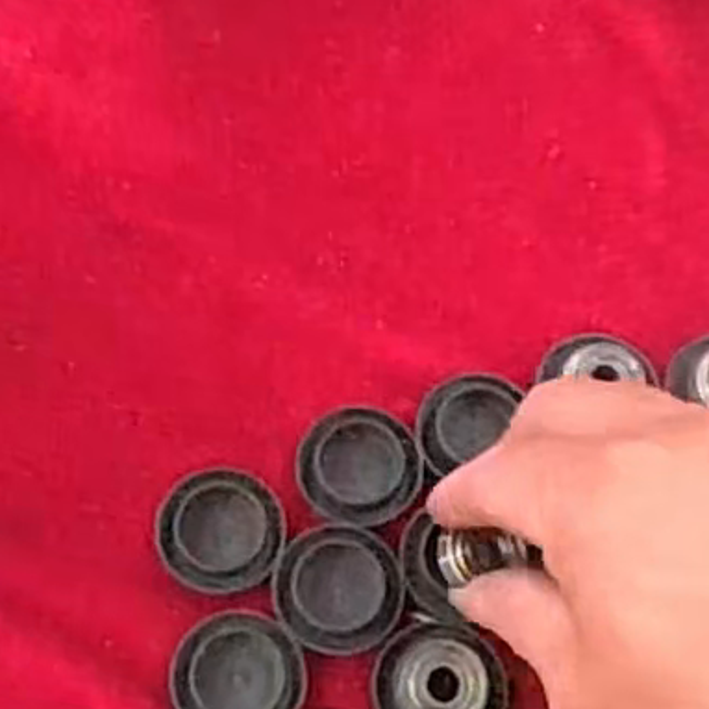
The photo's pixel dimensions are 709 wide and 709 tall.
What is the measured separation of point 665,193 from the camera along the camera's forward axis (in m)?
0.367

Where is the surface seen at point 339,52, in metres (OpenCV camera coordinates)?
(-0.005, -0.093, 0.381)

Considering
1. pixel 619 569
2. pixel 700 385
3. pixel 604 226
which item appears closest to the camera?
pixel 619 569

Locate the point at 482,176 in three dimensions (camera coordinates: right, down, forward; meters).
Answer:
(0.038, -0.053, 0.367)

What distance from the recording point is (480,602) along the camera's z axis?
28.0 centimetres

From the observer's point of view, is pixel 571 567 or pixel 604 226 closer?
pixel 571 567

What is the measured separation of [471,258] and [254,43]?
0.099m

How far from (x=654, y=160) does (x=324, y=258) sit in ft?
0.342

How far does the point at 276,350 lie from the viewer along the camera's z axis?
34.1cm

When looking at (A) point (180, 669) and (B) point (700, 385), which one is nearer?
(A) point (180, 669)

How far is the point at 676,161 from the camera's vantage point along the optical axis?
37.2 centimetres

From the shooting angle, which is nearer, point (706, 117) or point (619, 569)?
point (619, 569)

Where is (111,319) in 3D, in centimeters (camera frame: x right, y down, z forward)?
(-7.0, -1.0, 34.5)

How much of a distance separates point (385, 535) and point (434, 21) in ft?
0.556

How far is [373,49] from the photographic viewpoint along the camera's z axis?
0.383 m

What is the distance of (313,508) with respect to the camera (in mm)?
313

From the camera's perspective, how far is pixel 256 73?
14.90 inches

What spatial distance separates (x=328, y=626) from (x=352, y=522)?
0.028 metres

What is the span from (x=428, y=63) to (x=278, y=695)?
199 mm

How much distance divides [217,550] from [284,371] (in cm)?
5.7

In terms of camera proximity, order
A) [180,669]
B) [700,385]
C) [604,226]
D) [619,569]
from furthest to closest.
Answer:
[604,226]
[700,385]
[180,669]
[619,569]

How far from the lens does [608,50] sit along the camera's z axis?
385 mm

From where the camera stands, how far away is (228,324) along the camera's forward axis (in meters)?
0.344
